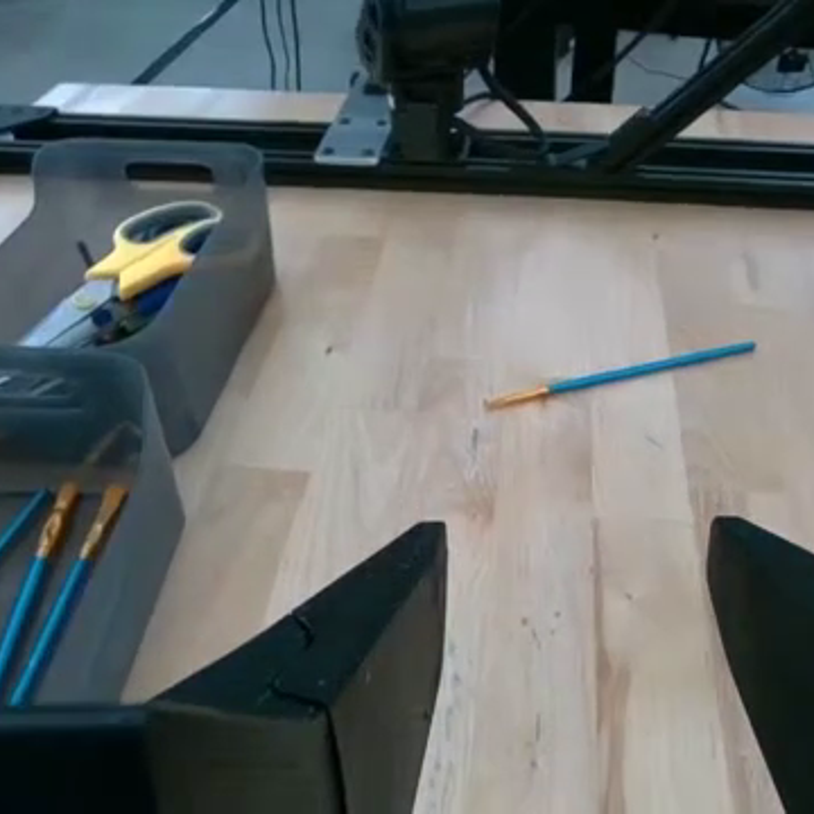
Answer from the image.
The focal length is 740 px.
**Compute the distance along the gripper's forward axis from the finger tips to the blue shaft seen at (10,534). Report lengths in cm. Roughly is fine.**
19 centimetres ahead.

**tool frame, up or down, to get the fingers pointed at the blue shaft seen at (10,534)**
To aim directly at the blue shaft seen at (10,534), the end effector must shift, in its own frame, down.

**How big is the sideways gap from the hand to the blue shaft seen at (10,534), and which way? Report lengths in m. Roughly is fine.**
For the blue shaft seen at (10,534): 0.24 metres left.

